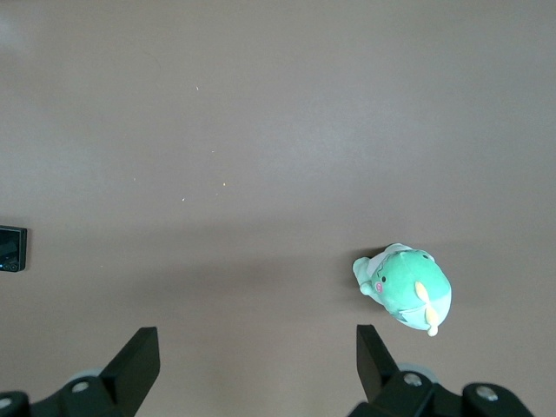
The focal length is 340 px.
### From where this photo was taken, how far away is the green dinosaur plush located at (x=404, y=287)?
453 mm

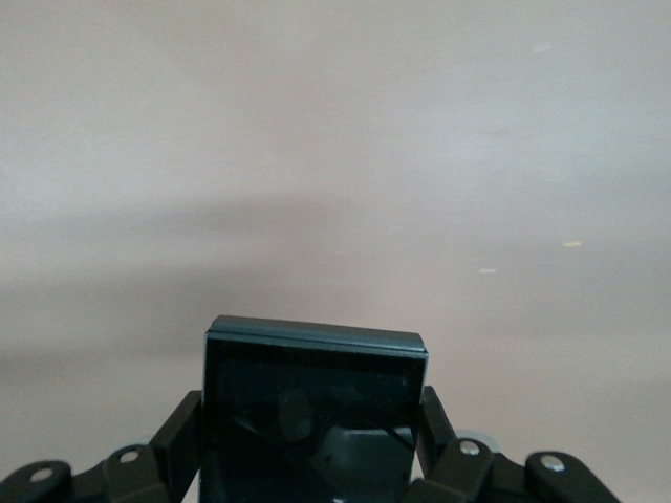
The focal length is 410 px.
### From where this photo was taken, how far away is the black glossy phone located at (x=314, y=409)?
132 mm

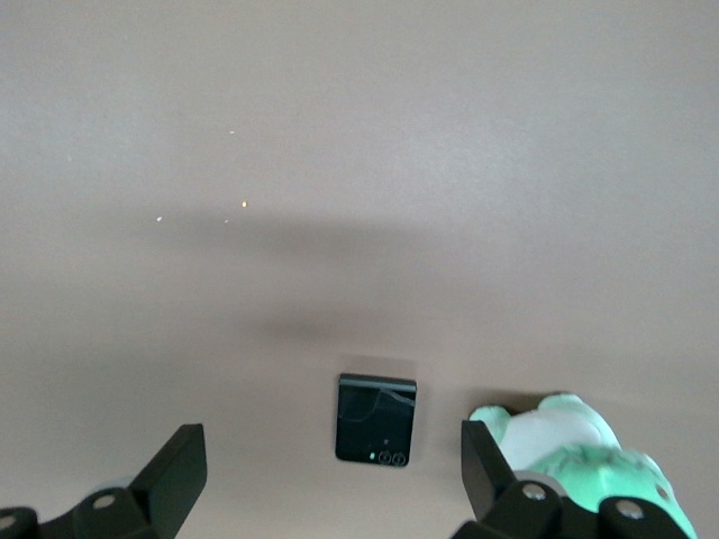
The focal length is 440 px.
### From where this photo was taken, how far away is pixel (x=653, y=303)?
365 mm

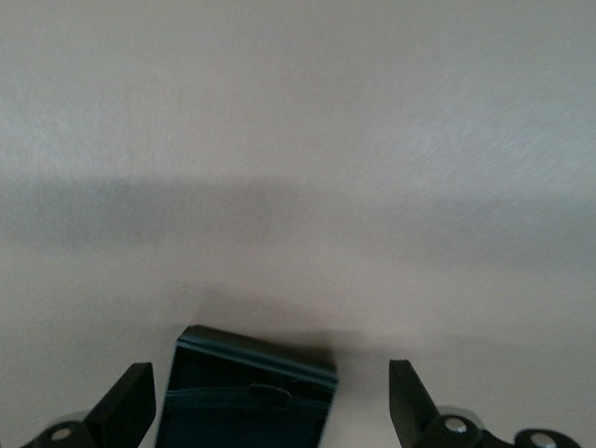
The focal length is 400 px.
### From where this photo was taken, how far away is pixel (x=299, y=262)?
176 mm

